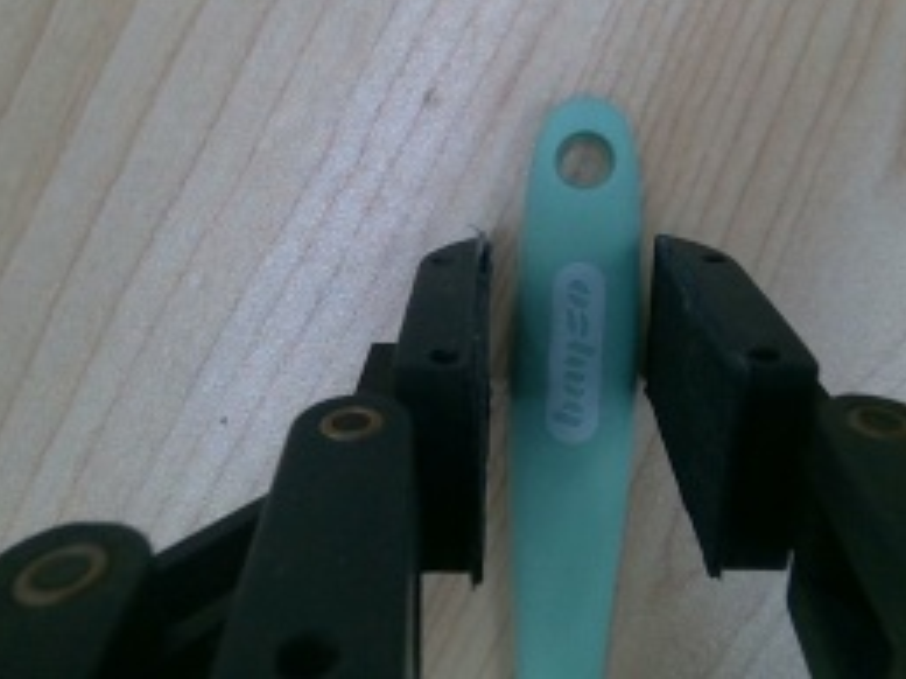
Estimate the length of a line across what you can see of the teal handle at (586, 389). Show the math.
Physical size ≈ 1.4 cm
Edge pixels: (516, 386), (632, 391)
Size in pixels = sqrt((632 - 516)^2 + (391 - 386)^2) = 116 px
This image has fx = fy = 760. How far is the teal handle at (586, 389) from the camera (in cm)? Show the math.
Distance from the camera = focal length * physical size / size in pixels = 760 * 1.4 / 116 = 9.2 cm
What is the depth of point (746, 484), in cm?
7.4
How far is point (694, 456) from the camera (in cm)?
8.2
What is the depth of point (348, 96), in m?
0.11
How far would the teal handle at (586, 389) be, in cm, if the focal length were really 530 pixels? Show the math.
Distance from the camera = focal length * physical size / size in pixels = 530 * 1.4 / 116 = 6.4 cm
